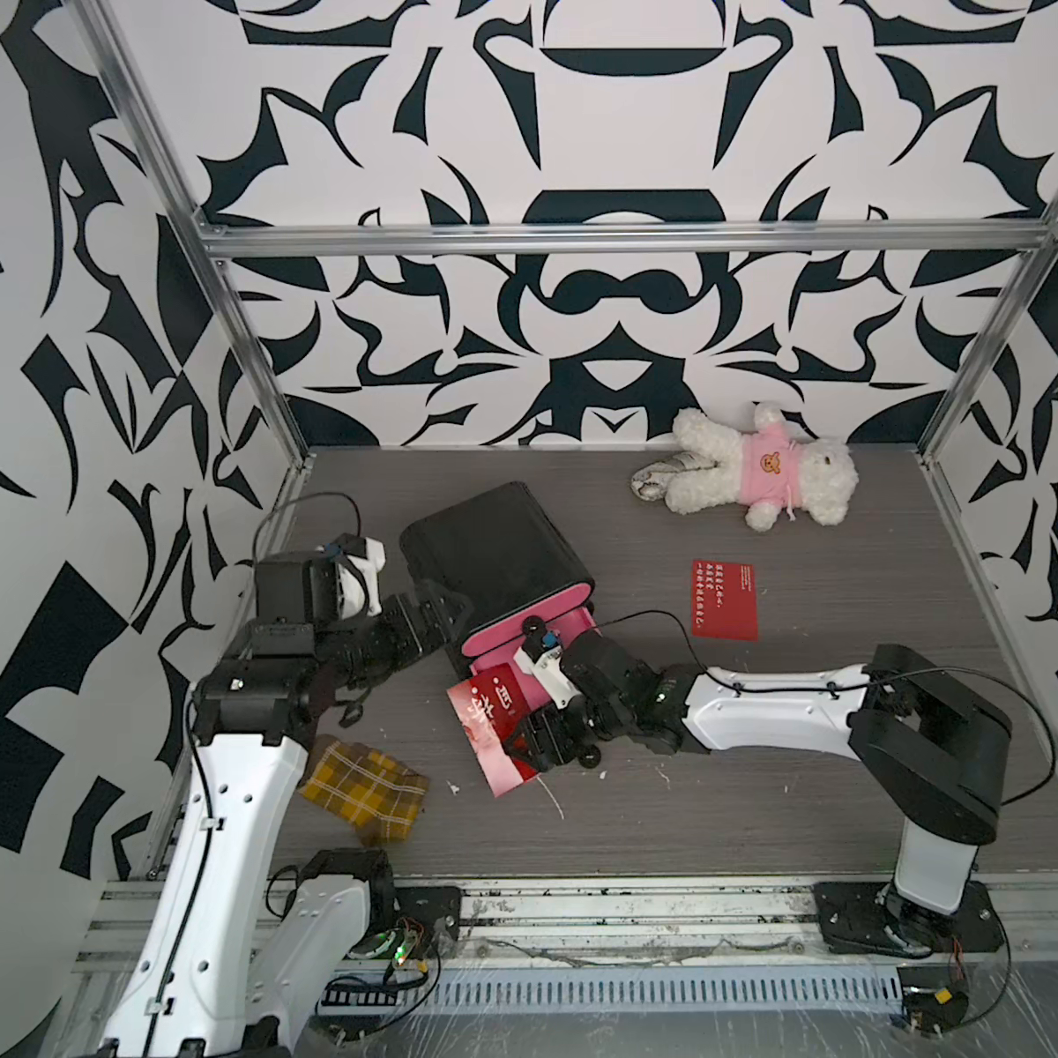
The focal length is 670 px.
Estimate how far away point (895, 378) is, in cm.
116.3
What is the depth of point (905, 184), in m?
0.910
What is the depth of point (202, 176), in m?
0.887
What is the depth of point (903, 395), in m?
1.187
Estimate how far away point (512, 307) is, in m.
1.055
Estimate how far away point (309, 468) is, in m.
1.221
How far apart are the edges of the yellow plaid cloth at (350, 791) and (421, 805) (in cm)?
9.3
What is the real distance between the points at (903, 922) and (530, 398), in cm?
90.7
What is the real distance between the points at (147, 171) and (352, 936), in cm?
92.5
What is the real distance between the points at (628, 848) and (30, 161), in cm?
99.3
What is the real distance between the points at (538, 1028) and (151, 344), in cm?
93.7
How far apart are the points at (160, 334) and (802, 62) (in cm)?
87.9
